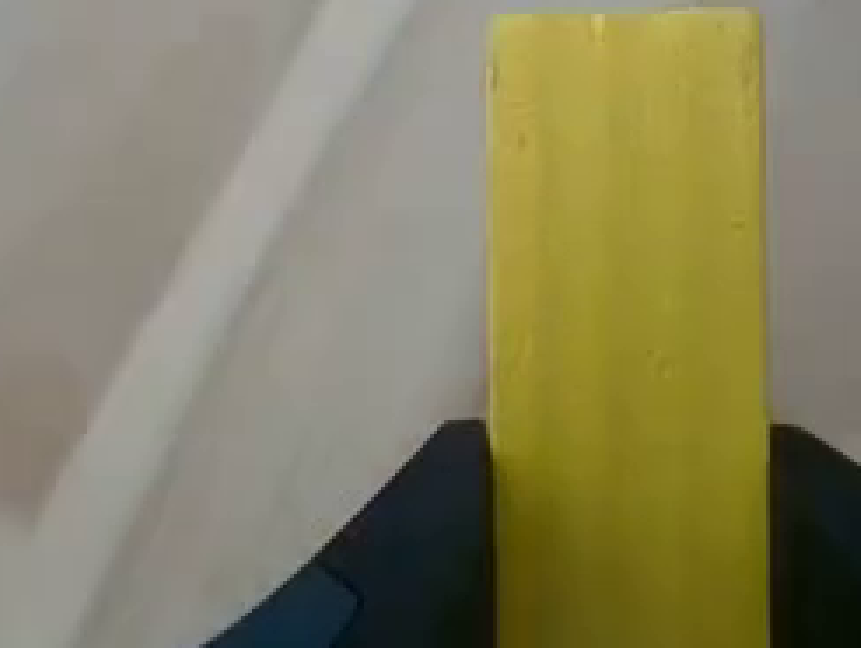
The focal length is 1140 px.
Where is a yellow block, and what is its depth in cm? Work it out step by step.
Pixel: (624, 89)
Endpoints: (491, 429), (768, 429)
Apparent span = 768 - 491 = 277 px
Real span ≈ 2.3 cm
Distance from the camera = focal length * real span / apparent span = 1140 * 2.3 / 277 = 9.5 cm
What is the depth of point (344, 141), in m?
0.15
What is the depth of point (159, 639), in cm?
14.7
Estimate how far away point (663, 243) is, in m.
0.10
